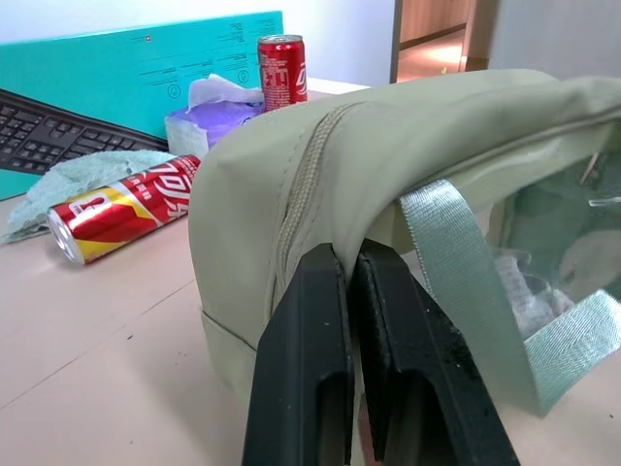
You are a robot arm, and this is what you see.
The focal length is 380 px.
Based on this photo, what's the distance between point 424,225 and point 339,198 in inches?
=> 0.9
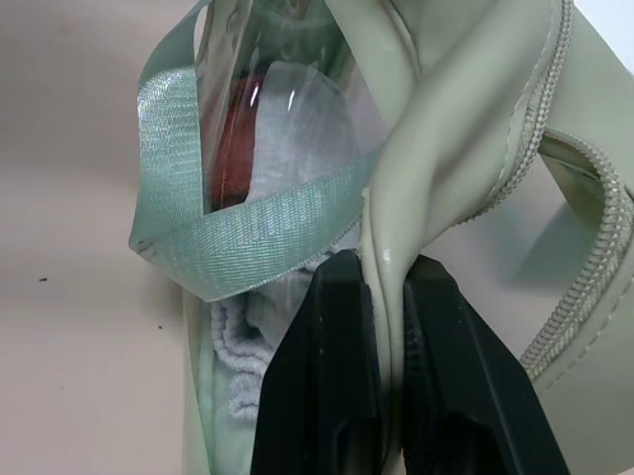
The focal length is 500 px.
Based on this photo, what's the distance between point 121,465 and point 149,419 in inches?
=> 0.7
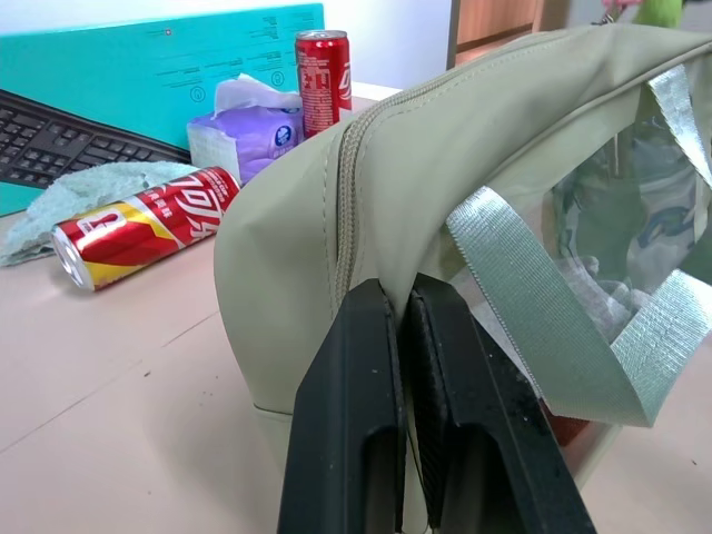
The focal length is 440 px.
Based on this photo, what's the distance between point 431,185 and point 350,131 in inches?
=> 1.0
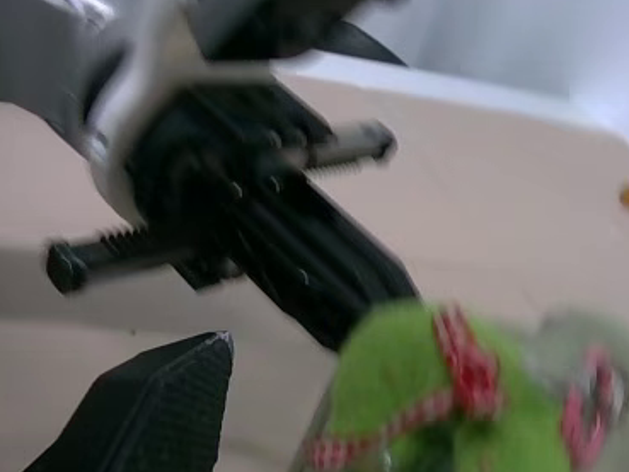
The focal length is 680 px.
Based on this photo, what's the distance between point 271,220 and point 205,391 in inches?
=> 4.0
